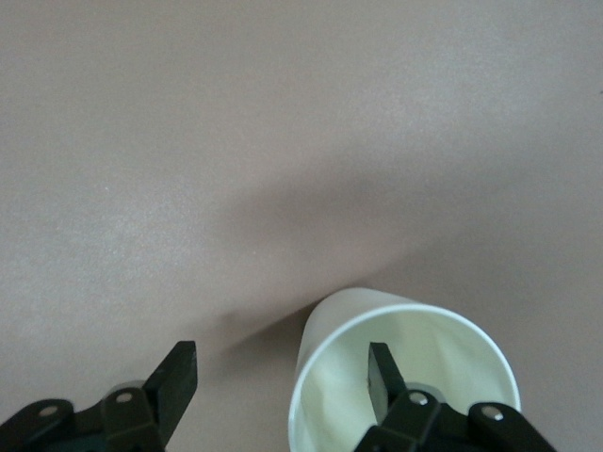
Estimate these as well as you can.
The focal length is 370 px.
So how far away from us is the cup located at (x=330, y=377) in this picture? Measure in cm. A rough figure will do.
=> Around 20 cm.
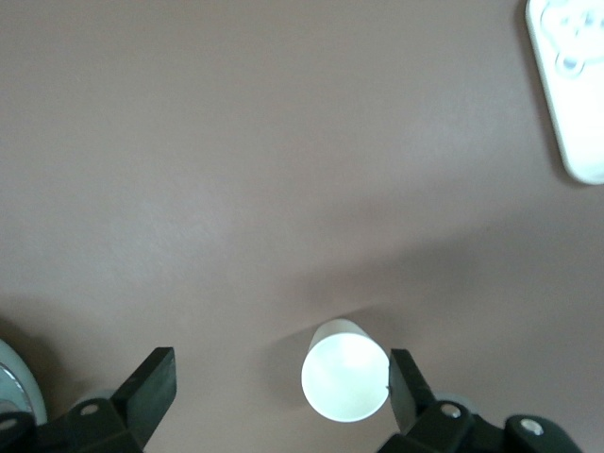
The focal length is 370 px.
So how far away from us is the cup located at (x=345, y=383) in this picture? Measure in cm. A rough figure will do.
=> Around 31 cm.
